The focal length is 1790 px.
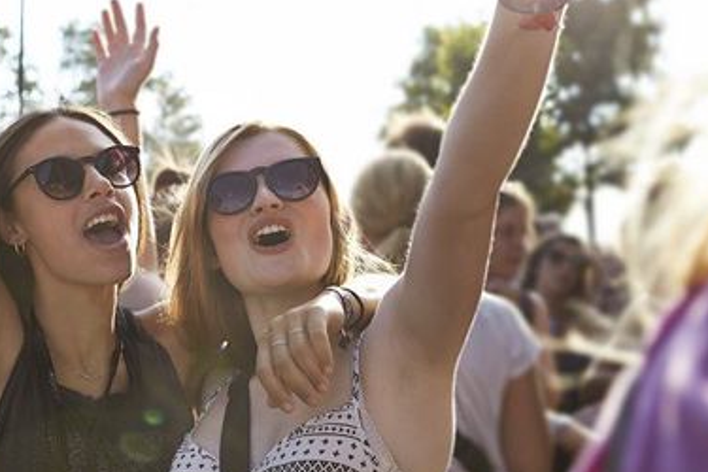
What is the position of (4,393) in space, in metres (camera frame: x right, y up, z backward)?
(-0.62, -0.28, -3.21)

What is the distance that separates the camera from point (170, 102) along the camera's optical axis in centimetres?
423

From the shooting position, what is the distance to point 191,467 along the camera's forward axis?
9.69 ft

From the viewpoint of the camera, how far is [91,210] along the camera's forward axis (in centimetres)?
344

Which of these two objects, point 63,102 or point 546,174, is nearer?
point 63,102

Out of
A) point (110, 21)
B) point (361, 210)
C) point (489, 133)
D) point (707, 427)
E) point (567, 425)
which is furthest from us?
point (567, 425)

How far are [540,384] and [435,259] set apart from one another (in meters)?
2.71

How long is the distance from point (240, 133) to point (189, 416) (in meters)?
0.56

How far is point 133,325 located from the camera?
3.48 meters

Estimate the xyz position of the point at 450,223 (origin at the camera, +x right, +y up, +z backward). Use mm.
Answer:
(143, 18, -2658)

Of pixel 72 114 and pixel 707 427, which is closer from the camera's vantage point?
pixel 707 427

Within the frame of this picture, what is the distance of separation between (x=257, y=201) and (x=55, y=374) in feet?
1.62

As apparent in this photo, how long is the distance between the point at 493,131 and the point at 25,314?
122 centimetres

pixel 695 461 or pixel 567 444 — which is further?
pixel 567 444

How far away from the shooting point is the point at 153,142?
454 cm

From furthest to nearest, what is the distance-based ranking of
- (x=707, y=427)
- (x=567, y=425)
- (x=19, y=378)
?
1. (x=567, y=425)
2. (x=19, y=378)
3. (x=707, y=427)

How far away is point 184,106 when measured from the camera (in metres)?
4.19

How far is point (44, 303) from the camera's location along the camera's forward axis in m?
3.43

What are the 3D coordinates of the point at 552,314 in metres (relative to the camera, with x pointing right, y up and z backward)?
(0.88, -0.35, -7.92)

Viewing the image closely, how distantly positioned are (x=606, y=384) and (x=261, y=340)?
4284mm

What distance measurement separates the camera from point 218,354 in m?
3.32

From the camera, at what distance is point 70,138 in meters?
3.48

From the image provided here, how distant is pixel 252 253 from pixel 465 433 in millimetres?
1881
